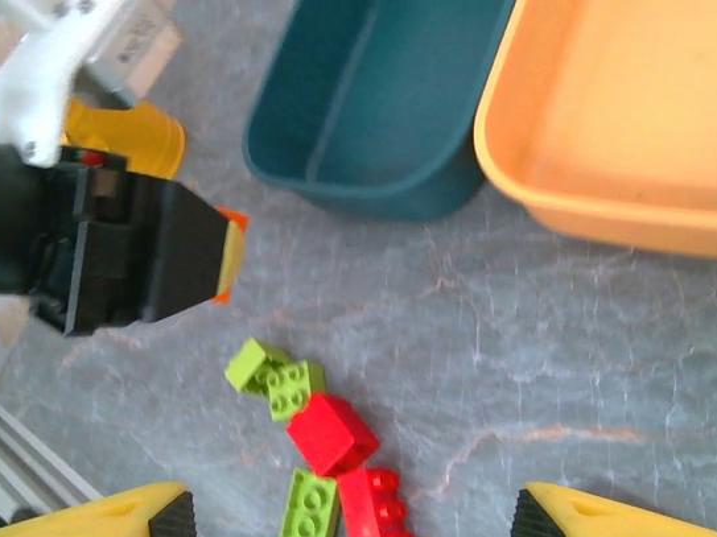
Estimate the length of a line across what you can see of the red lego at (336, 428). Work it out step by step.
Actual span ~ 3.9 cm
Opposite edges: (304, 456), (356, 413)
Span in the image = sqrt((356 - 304)**2 + (456 - 413)**2) = 67 px
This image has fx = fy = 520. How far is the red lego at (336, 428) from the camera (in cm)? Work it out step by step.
Depth = focal length * actual span / span in the image = 520 * 3.9 / 67 = 30.3 cm
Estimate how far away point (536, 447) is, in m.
0.26
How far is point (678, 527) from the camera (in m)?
0.07
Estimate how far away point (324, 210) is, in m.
0.38
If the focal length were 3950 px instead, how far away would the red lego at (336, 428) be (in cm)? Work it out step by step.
Depth = focal length * actual span / span in the image = 3950 * 3.9 / 67 = 229.9 cm
